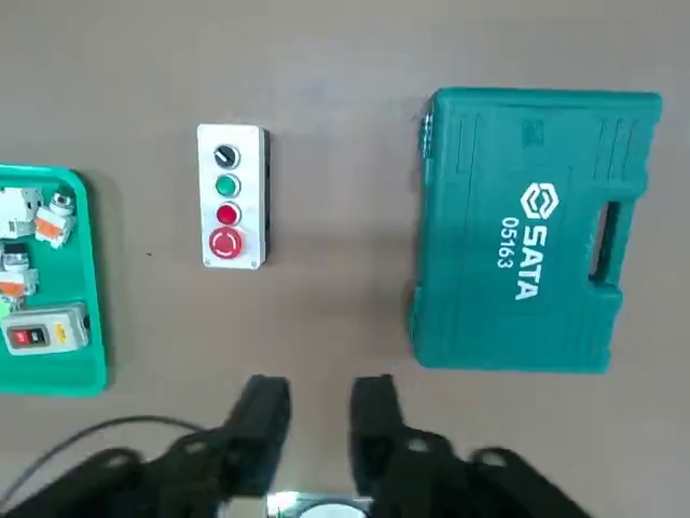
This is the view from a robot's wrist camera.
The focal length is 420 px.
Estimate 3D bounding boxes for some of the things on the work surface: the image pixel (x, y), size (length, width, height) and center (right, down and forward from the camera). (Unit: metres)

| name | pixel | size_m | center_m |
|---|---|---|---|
| green plastic tool case | [529, 198] | [0.334, 0.260, 0.074] | [0.220, -0.030, 0.526] |

